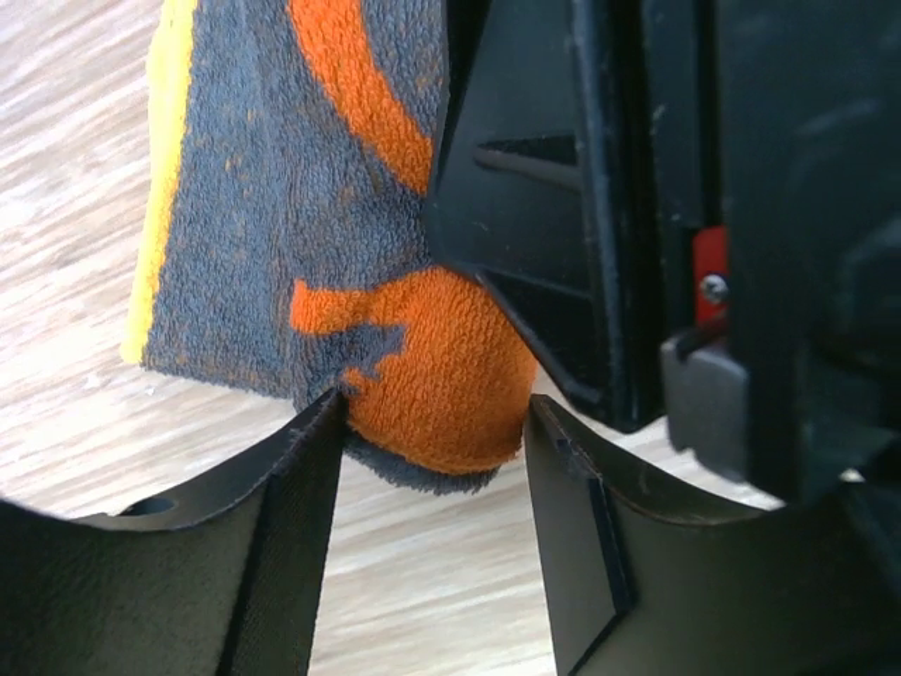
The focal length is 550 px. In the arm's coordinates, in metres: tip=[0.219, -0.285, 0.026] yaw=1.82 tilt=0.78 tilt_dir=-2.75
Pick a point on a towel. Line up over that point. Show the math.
Towel: at (289, 282)
Going straight down, the gripper lands at: (439, 408)
Error right in the picture ≈ -0.037 m
Error up in the picture ≈ 0.034 m
Picture right, in the arm's axes = (cos(yaw), sin(yaw)) = (cos(1.82), sin(1.82)) = (-0.247, 0.969)
Picture up, in the arm's axes = (-sin(yaw), cos(yaw)) = (-0.969, -0.247)
Move = error right · picture right + error up · picture up = -0.037 · (-0.247, 0.969) + 0.034 · (-0.969, -0.247) = (-0.024, -0.044) m
Goal = tip + move = (0.219, -0.285) + (-0.024, -0.044) = (0.195, -0.329) m
Distance to move = √((-0.024)² + (-0.044)²) = 0.050 m
Lined up before moving (within 0.02 m)? 0.050 ≥ 0.02, so no
